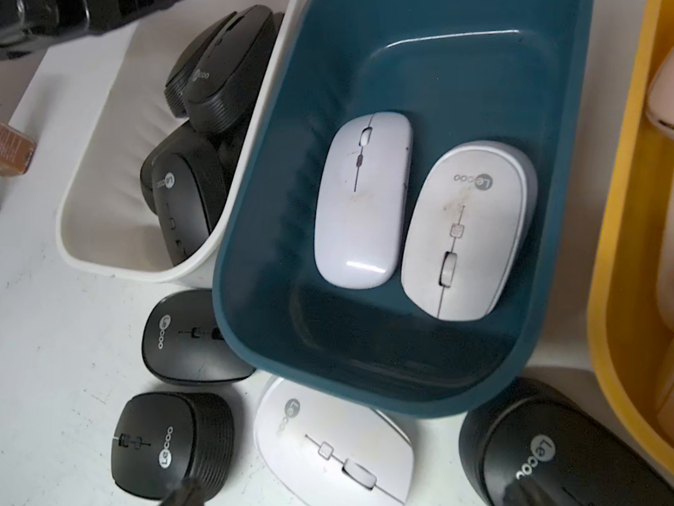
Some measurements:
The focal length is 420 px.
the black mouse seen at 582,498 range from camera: 158 mm
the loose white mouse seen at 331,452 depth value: 208 mm
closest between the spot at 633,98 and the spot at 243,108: The spot at 633,98
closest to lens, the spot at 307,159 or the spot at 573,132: The spot at 573,132
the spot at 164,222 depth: 294 mm
